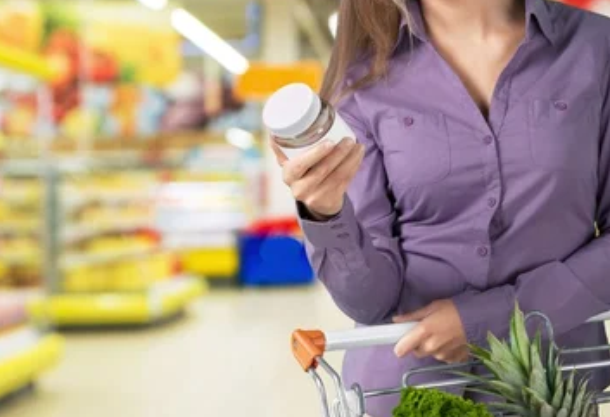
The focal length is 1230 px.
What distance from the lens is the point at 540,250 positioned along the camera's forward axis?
1.61 metres

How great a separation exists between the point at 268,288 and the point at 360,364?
17.1 meters

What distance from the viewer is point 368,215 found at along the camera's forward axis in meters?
1.65

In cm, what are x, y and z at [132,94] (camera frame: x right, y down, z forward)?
(-227, -150, 1602)

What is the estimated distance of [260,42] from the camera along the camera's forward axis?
19513 mm

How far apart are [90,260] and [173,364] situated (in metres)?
3.13

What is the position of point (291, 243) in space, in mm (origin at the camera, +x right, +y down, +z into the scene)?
(-207, 511, 18309)

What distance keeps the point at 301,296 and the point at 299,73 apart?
3.07 metres

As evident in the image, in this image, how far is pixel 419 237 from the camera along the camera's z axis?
164 centimetres

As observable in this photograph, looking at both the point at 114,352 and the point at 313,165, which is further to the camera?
the point at 114,352

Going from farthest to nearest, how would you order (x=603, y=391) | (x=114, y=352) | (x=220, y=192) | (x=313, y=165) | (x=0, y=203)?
(x=220, y=192) > (x=114, y=352) > (x=0, y=203) > (x=603, y=391) > (x=313, y=165)

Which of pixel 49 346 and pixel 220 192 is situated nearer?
pixel 49 346

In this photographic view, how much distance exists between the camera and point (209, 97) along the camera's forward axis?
2162 cm

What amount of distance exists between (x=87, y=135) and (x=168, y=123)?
5.97 meters

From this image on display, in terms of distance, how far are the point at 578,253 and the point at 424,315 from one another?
22 centimetres

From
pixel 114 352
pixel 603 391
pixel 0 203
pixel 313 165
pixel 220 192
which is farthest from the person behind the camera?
pixel 220 192

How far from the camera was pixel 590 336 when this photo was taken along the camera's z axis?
1706mm

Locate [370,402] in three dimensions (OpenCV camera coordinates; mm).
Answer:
(87, 258, 1662)

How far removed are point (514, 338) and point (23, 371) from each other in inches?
280

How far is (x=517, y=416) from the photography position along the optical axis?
146cm

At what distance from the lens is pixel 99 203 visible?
1332 cm

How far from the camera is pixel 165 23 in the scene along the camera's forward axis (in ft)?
49.1

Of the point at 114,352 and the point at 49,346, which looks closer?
the point at 49,346
